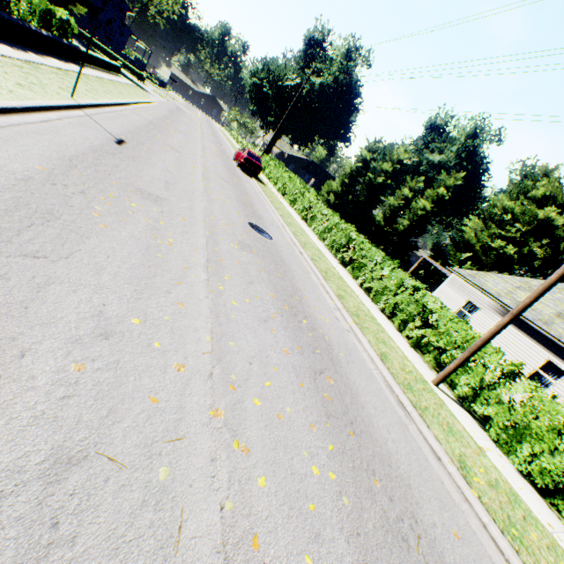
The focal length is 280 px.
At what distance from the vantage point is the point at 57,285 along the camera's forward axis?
306 centimetres

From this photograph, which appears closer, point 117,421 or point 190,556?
point 190,556

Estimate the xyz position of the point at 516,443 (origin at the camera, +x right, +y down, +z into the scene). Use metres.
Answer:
(5.42, 3.73, 6.51)

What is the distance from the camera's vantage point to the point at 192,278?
4.85 m

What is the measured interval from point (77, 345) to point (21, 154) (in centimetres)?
431

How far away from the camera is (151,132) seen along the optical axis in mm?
13141

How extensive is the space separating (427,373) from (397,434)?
4250mm

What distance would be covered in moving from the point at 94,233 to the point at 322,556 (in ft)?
15.6

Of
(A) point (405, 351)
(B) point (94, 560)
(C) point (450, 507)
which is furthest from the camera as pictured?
(A) point (405, 351)

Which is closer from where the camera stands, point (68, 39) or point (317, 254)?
point (317, 254)

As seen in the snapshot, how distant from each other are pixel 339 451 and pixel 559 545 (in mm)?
4782

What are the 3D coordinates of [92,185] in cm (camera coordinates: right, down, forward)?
(-364, -186, 543)

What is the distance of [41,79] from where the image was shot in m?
8.83

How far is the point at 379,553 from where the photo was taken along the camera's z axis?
110 inches

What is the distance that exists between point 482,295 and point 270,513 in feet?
63.4

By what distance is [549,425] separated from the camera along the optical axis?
6301 mm

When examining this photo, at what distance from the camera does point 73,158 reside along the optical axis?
19.4 ft

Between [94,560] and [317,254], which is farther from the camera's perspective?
[317,254]

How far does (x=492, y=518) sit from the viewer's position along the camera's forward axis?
168 inches

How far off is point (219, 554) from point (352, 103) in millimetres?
58571

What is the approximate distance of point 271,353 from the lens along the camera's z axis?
14.7ft

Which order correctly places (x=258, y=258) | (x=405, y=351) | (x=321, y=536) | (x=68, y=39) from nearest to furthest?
(x=321, y=536) < (x=258, y=258) < (x=405, y=351) < (x=68, y=39)

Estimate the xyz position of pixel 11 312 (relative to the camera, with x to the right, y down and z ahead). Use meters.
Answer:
(-2.43, 0.27, 2.54)
